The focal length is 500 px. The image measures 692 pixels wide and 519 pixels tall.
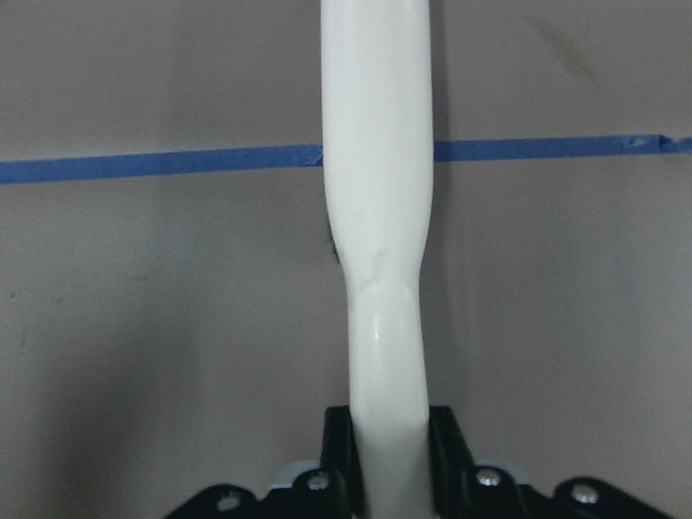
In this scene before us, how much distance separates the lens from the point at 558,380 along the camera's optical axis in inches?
9.53

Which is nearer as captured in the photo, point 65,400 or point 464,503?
point 464,503

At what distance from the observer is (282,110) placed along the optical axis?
0.234m

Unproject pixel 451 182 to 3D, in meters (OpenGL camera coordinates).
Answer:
(0.049, 0.038, -0.241)

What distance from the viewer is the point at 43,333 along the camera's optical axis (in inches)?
8.68

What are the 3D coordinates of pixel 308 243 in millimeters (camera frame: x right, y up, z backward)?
(-19, 8, -233)

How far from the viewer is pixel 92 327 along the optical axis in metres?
0.223

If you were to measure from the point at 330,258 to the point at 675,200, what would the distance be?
17.7 cm

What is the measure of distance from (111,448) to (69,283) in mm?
75

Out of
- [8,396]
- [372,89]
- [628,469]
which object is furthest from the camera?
[628,469]

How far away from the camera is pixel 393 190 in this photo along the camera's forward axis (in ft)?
0.592

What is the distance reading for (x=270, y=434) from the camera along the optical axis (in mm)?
228

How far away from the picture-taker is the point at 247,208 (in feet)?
0.758

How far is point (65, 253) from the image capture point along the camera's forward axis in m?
0.223

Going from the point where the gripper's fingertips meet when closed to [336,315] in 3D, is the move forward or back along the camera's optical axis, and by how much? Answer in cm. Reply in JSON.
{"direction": "forward", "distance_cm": 7.3}

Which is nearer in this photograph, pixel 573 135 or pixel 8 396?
pixel 8 396

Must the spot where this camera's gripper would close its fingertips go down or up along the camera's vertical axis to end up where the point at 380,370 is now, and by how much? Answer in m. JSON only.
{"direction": "up", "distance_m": 0.022}

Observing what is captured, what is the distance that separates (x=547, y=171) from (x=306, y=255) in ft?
0.411

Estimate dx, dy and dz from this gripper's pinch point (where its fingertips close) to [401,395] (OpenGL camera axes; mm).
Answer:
(5, 14, -2)

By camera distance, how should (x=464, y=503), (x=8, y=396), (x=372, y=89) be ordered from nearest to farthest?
(x=464, y=503)
(x=372, y=89)
(x=8, y=396)

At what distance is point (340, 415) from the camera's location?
15.0 centimetres

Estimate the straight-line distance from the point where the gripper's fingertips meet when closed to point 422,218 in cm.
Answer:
7.9

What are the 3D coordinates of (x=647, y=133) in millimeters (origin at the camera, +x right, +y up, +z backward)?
(150, 65, -252)

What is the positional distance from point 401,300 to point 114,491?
15.7 cm

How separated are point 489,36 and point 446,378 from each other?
16.8cm

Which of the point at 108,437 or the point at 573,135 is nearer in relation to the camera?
the point at 108,437

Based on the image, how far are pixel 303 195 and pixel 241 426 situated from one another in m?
0.109
